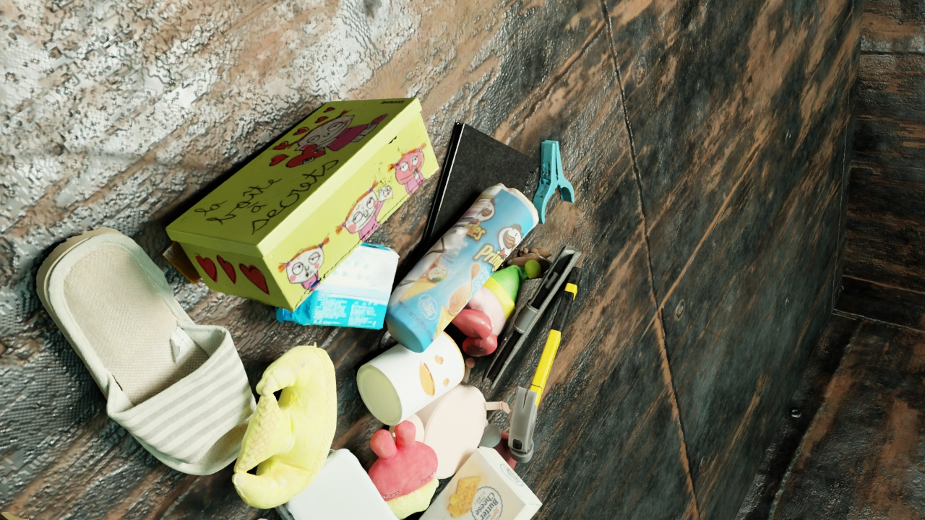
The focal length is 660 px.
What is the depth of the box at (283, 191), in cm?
58.7
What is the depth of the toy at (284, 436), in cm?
68.0
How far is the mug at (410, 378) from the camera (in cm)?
80.0
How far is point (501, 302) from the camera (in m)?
0.820
